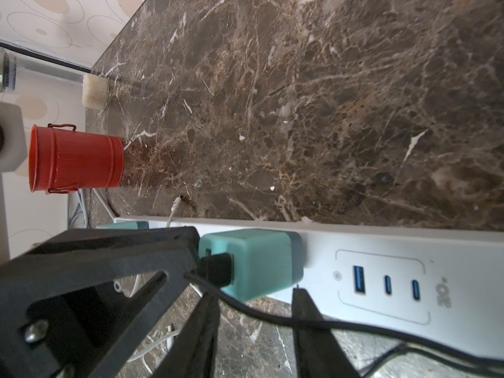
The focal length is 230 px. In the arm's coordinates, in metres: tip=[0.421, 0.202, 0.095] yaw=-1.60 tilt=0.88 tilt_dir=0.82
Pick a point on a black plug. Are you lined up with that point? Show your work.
Black plug: at (216, 269)
Spot straight below the gripper: (315, 270)
Offset right in the image ≈ -0.019 m
Offset up in the image ≈ 0.009 m
Image right, in the arm's axes = (cos(yaw), sin(yaw)) = (cos(-1.60), sin(-1.60)) = (-0.029, -1.000)
Image up, in the arm's axes = (-sin(yaw), cos(yaw)) = (1.000, -0.029)
Move = offset right × image right + offset up × image up = -0.019 × (-0.029, -1.000) + 0.009 × (1.000, -0.029) = (0.010, 0.019) m
Target = tip + move = (0.421, 0.202) + (0.010, 0.019) = (0.431, 0.221) m
Length of the move = √(0.010² + 0.019²) = 0.021 m
Lined up (within 0.02 m)? 0.021 ≥ 0.02, so no
